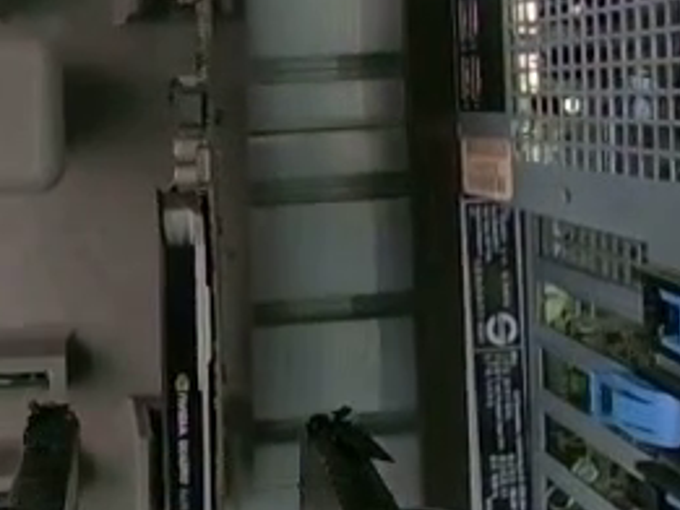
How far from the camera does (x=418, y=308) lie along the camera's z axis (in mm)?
344

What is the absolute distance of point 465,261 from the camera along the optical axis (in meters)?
0.340

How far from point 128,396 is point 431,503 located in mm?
104

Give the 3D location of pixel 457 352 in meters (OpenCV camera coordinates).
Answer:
(0.036, 0.030, 0.346)

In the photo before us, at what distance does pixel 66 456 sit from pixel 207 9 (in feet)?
0.480

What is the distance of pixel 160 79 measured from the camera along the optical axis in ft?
1.054

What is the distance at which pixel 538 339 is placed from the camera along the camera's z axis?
1.116ft

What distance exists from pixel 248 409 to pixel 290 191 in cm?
7.4

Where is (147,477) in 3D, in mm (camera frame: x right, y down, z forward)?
(-55, 63, 296)

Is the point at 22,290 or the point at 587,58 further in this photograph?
the point at 22,290

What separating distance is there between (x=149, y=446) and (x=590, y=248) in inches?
5.14

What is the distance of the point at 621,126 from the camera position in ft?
0.775

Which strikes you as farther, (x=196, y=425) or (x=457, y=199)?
(x=457, y=199)

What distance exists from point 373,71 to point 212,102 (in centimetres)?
9.8

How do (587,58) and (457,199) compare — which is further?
(457,199)

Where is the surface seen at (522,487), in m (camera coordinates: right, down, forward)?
(0.056, 0.073, 0.353)

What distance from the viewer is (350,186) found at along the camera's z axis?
1.135 feet

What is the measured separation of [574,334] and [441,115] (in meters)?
0.077

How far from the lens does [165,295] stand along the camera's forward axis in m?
0.257

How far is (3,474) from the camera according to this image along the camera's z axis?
306 millimetres

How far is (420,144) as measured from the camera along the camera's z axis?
0.332 metres
